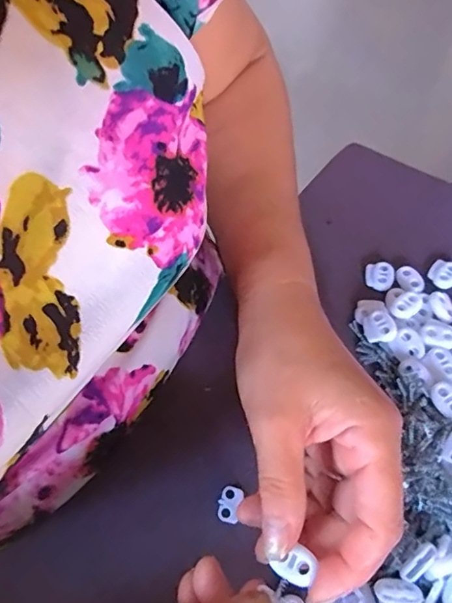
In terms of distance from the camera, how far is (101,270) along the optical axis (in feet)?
0.635

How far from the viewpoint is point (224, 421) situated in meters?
0.295

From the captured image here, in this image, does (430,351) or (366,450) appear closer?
(366,450)

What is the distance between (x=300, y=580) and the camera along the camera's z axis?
205mm

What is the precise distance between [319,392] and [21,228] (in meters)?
0.140

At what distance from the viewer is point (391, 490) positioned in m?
0.196

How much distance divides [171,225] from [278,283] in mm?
70

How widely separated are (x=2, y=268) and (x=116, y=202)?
51 mm

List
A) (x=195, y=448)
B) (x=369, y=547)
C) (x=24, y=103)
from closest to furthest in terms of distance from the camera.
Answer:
(x=24, y=103), (x=369, y=547), (x=195, y=448)

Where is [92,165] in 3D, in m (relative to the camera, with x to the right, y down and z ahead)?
(-0.051, -0.051, 0.183)

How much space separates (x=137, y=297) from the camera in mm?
202

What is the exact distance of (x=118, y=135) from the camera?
0.607 feet

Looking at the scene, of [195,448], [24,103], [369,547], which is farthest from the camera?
[195,448]

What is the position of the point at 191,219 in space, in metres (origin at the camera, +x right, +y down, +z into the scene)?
(-0.015, -0.036, 0.212)

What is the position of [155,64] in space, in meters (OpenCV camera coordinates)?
(-0.026, -0.088, 0.179)

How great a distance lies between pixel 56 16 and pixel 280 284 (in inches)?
5.85

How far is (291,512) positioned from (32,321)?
13.5cm

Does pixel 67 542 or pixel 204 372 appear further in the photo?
pixel 204 372

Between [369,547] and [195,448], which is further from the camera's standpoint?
[195,448]

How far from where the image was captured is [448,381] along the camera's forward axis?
0.937 feet

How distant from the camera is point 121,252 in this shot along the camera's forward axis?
0.640 ft

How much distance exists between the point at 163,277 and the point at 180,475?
138 millimetres

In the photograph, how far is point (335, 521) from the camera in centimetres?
22.0
